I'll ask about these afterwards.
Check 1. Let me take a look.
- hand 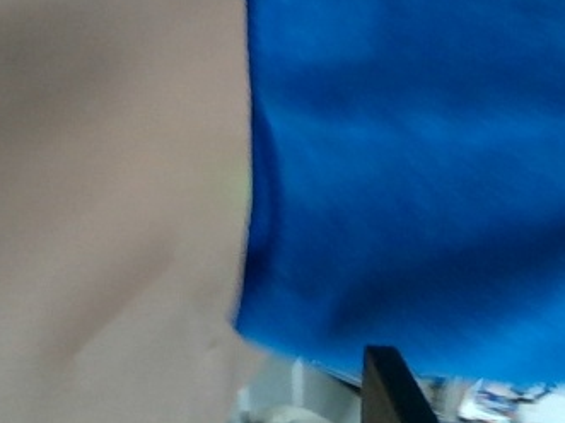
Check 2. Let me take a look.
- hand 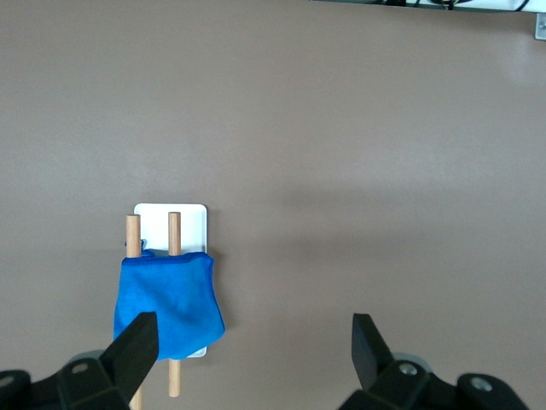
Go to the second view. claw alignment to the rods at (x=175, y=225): left: 4.6 inches; up: 0.7 inches
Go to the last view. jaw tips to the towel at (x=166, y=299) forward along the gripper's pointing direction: 9.1 inches
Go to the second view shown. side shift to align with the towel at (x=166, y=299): left: 4.8 inches
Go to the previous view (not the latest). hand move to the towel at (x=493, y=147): right: 3.7 inches; up: 2.2 inches; forward: 1.3 inches
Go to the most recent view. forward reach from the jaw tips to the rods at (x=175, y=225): 10.0 inches
